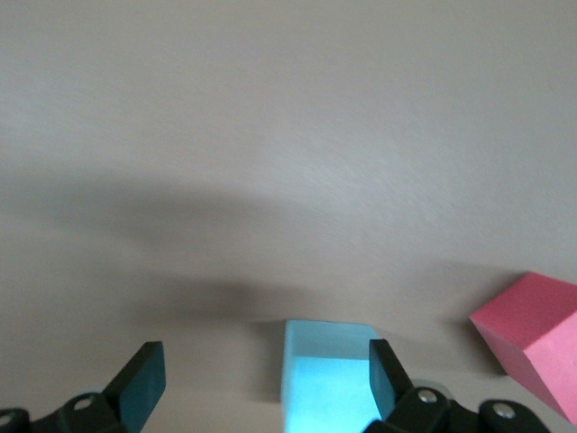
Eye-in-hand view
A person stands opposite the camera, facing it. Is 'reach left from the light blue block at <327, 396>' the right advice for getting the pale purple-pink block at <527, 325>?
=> Yes
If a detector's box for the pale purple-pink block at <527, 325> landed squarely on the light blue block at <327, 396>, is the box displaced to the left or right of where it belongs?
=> Left
